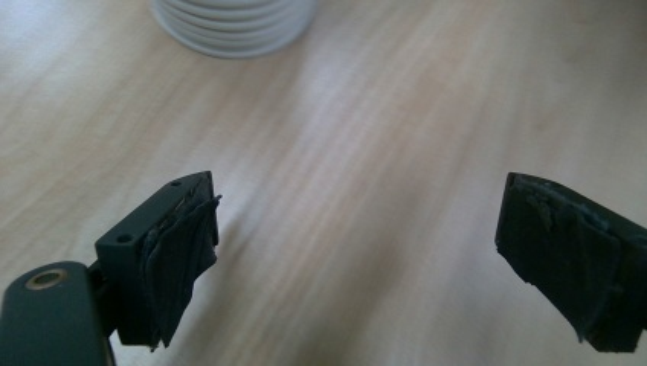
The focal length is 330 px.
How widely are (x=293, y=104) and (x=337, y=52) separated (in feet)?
0.111

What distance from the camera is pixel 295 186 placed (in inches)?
4.93

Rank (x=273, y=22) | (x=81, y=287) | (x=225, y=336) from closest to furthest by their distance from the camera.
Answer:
(x=81, y=287)
(x=225, y=336)
(x=273, y=22)

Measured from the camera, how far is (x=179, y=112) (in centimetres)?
12.8

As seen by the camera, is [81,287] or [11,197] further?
[11,197]

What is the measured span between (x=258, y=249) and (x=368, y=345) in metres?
0.050

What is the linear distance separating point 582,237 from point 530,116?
0.330ft

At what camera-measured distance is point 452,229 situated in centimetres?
12.8

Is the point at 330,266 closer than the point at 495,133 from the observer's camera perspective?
Yes

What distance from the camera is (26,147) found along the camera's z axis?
0.383 feet

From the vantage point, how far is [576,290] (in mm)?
71

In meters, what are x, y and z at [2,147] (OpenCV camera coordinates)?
(-0.113, -0.013, 0.115)

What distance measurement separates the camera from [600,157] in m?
0.149

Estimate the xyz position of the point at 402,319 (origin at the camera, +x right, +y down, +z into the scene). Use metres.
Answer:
(0.027, 0.048, 0.115)

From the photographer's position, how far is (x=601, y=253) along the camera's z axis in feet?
0.210

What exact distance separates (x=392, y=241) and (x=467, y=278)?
0.102 ft

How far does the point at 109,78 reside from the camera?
0.423ft

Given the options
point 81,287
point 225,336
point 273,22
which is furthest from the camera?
point 273,22

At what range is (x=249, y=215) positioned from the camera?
120 mm

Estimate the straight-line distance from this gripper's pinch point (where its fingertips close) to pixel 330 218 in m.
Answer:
0.013

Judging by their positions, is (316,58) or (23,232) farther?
(316,58)

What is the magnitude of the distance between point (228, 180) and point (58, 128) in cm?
6.4

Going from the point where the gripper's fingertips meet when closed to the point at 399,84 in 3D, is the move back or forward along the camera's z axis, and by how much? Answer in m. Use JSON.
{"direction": "forward", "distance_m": 0.033}

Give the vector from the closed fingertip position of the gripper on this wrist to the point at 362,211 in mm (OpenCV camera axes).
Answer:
(5, 3, 12)

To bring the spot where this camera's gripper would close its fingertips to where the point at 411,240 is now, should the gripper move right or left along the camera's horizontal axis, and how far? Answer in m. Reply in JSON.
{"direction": "right", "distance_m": 0.023}

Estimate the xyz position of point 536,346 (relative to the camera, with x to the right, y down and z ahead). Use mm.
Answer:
(77, 59, 119)

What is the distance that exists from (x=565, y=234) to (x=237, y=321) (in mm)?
95
